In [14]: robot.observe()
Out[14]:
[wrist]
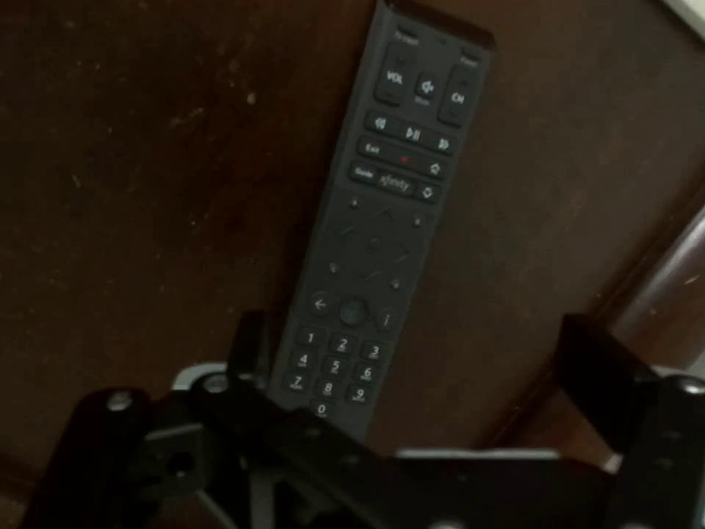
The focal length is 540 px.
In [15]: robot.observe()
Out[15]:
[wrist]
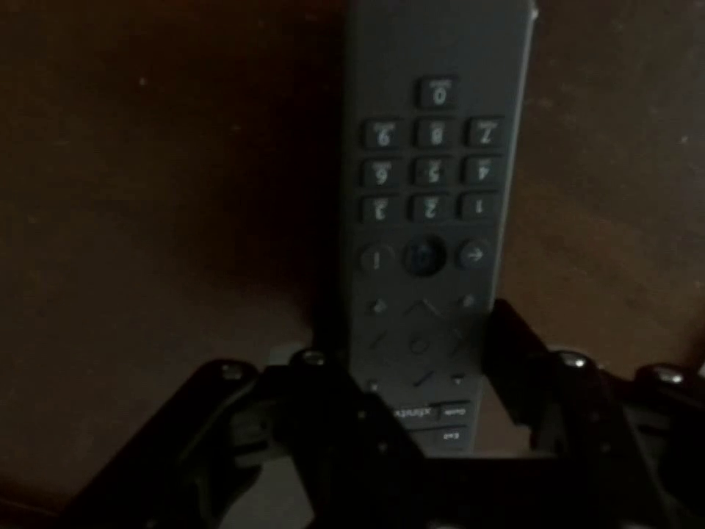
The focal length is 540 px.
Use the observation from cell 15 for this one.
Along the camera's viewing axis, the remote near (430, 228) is 144 millimeters out.
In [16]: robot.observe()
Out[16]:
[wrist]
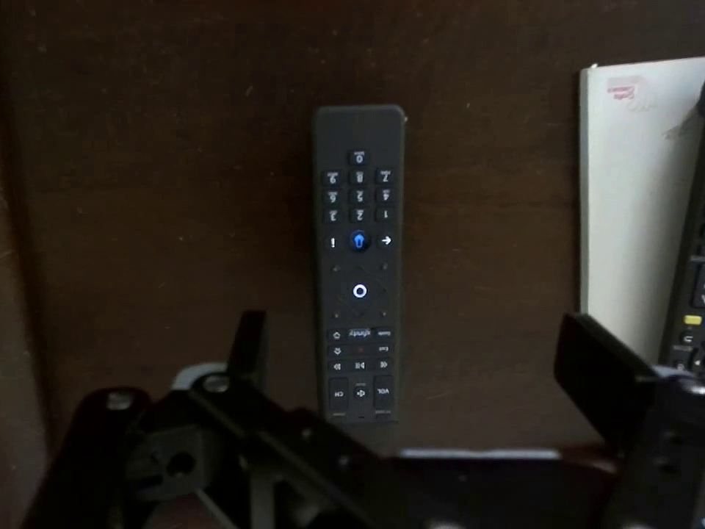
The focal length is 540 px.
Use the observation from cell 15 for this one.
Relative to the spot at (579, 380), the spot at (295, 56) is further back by 30 millimeters.
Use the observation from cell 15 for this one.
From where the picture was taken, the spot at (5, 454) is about 169 millimeters away.
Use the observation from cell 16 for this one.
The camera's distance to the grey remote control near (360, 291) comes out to 280 millimeters.
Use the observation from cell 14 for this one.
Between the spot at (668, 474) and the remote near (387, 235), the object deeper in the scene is the remote near (387, 235).
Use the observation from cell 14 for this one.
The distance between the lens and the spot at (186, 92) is 186 millimeters.
